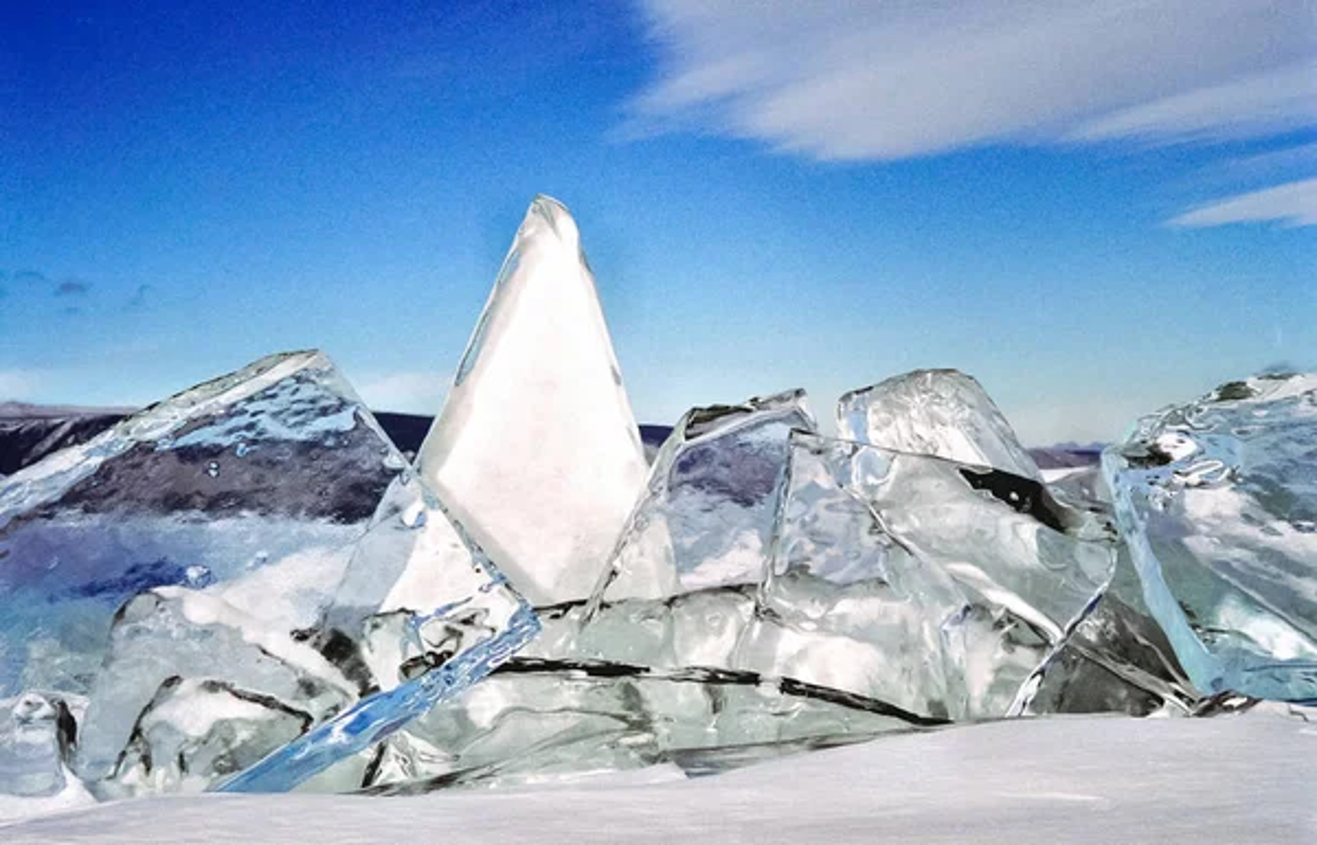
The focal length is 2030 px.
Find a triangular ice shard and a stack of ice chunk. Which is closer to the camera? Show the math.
Triangular ice shard: at (541, 422), depth ≈ 342.3 cm
Stack of ice chunk: at (1230, 532), depth ≈ 304.0 cm
Comparison: 304.0 < 342.3
Answer: stack of ice chunk
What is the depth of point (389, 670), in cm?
268.4
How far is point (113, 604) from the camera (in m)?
2.755
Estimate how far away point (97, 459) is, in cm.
293.8
